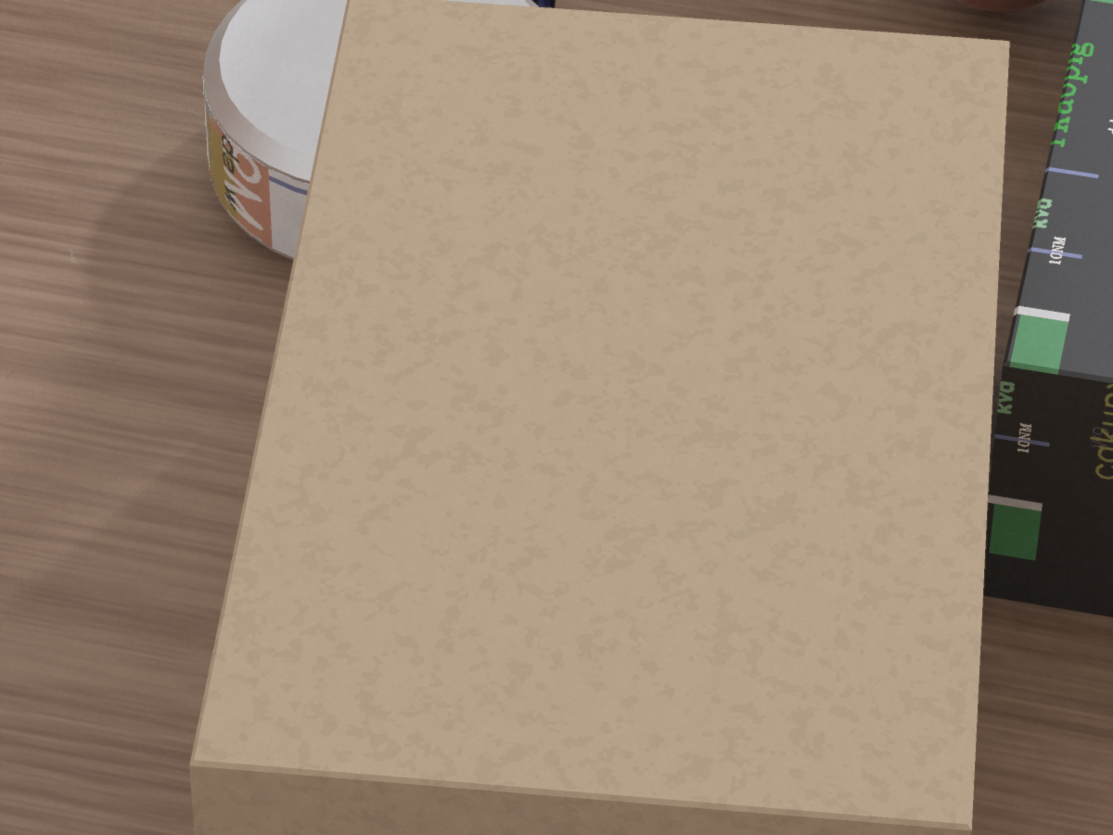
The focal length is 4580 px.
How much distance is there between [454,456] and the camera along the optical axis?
892 millimetres

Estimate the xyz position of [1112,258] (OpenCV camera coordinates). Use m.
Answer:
(0.118, -0.034, 0.970)

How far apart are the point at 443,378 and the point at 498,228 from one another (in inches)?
1.77

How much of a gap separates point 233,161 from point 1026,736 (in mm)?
233

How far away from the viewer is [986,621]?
3.259 ft

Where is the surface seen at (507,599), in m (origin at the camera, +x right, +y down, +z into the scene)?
(-0.009, 0.034, 0.866)

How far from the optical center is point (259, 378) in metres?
1.044

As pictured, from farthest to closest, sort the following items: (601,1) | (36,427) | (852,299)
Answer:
(601,1), (36,427), (852,299)

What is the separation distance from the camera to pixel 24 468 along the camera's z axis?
102.3 centimetres

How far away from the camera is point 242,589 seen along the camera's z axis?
0.867 meters

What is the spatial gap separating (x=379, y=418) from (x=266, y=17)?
0.676 feet

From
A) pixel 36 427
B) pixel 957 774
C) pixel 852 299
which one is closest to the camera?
pixel 957 774

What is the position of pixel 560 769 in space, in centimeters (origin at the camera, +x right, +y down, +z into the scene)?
(0.1, 6.4, 83.6)

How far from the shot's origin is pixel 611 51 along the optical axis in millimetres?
977

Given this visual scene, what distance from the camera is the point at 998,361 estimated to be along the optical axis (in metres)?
1.050

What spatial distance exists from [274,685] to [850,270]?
15.9cm

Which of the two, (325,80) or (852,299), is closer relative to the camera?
(852,299)

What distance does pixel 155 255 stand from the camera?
1.072 metres

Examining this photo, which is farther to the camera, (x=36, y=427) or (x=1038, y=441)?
(x=36, y=427)

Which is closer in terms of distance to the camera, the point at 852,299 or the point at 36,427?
the point at 852,299

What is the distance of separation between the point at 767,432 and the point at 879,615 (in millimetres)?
52

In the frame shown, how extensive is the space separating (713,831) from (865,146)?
0.600 ft

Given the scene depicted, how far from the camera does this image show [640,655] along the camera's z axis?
85.6 cm
